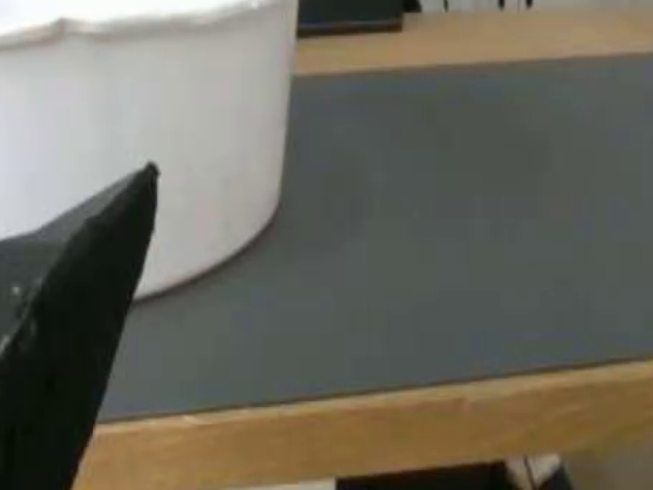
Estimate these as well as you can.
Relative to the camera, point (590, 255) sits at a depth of 12.7 inches.
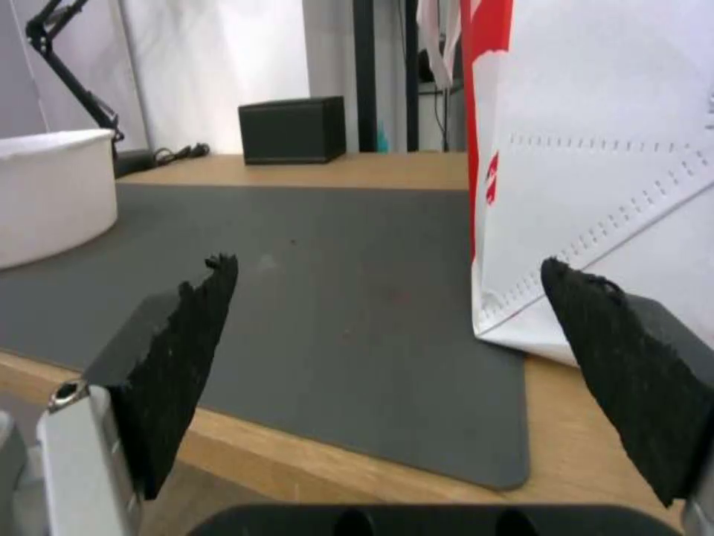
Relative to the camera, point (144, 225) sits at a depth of 20.4 inches.
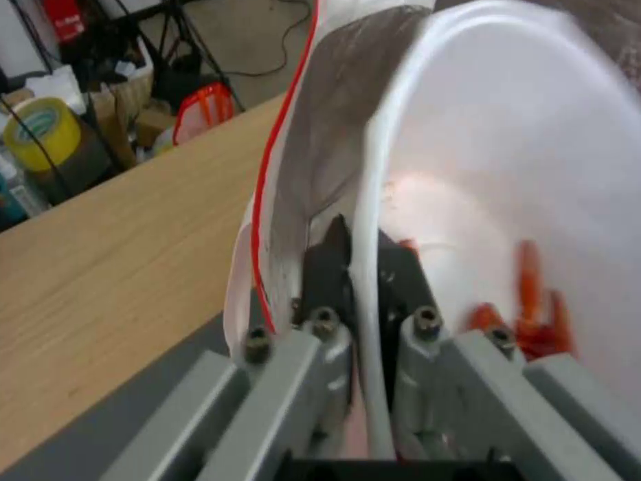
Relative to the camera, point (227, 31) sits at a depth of 91.2 inches.
